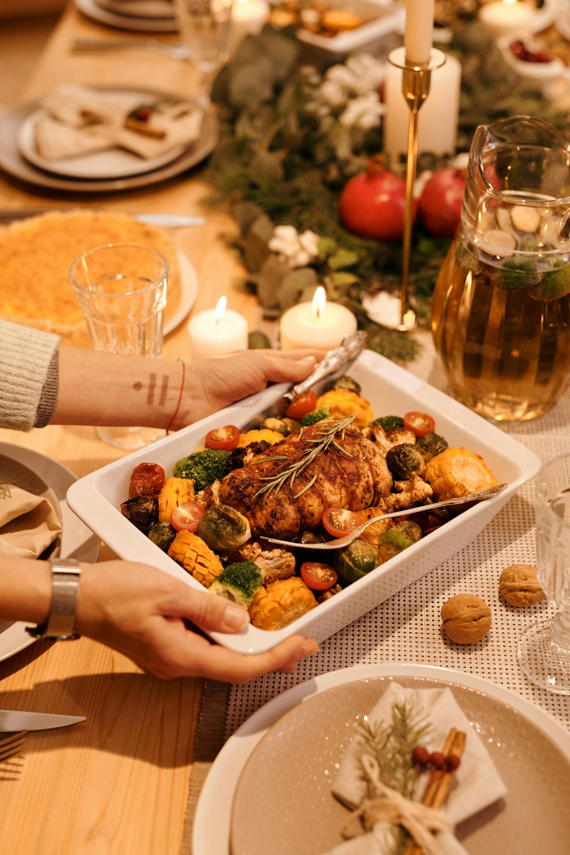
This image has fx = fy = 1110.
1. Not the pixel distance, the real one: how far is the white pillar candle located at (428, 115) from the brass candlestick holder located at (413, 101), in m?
0.234 meters or so.
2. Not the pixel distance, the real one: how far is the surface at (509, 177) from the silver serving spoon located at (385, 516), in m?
0.292 meters or so.
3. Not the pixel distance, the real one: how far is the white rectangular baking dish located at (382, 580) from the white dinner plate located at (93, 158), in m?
0.674 meters or so.
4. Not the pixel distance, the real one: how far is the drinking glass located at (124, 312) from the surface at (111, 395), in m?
0.090 meters or so.
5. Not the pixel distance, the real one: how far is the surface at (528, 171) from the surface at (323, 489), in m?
0.302 meters or so.
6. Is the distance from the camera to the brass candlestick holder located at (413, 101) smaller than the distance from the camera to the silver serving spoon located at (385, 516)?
no
